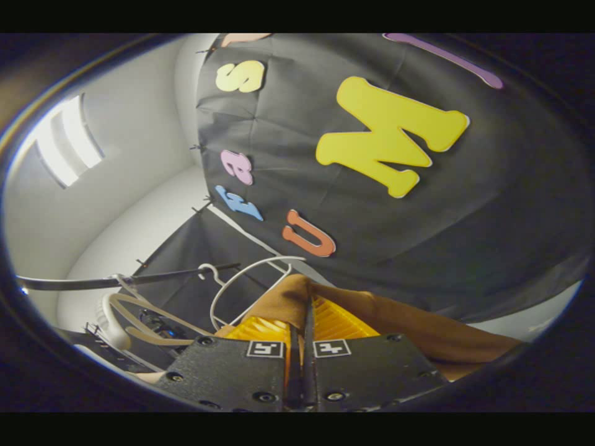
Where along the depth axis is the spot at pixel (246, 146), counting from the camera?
Roughly 61.3 cm

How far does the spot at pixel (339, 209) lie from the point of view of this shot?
Roughly 60.2 cm

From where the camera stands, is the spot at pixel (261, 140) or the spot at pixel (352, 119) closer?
The spot at pixel (352, 119)

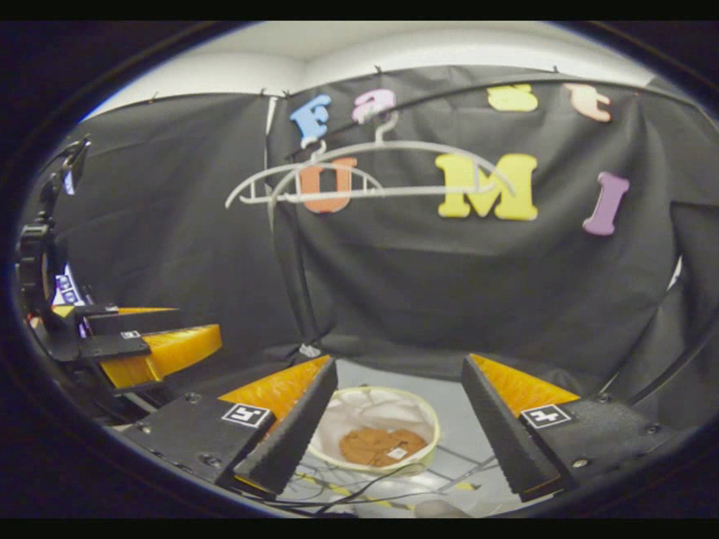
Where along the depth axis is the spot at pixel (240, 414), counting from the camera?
Roughly 7.0 cm

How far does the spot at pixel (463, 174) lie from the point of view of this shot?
Roughly 76.1 cm

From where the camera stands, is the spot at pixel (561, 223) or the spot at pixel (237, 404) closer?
The spot at pixel (237, 404)

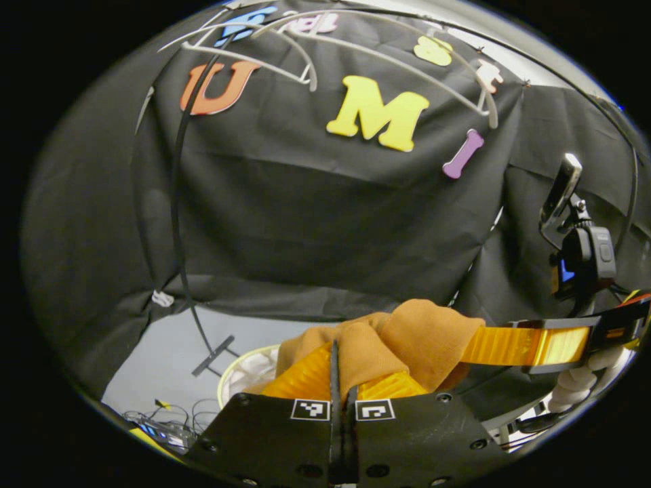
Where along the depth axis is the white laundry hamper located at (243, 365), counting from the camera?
Roughly 44.0 cm

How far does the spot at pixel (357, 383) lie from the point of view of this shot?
Roughly 8.3 cm

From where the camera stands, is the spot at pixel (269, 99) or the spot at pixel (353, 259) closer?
The spot at pixel (269, 99)

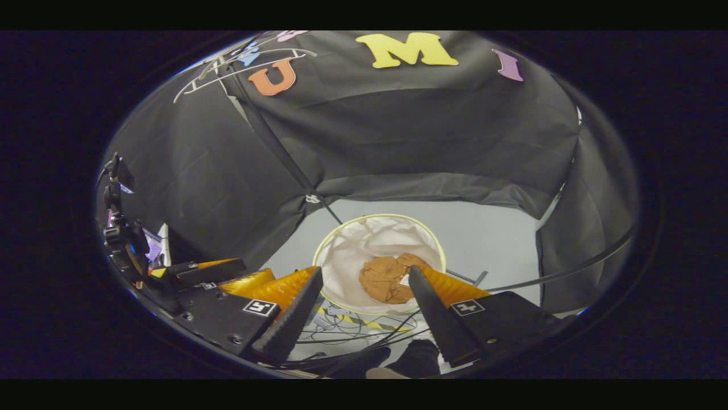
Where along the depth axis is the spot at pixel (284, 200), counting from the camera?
Roughly 101.9 cm

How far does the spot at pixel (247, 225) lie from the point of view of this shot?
Roughly 103.0 cm

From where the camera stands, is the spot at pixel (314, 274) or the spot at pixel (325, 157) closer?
The spot at pixel (314, 274)

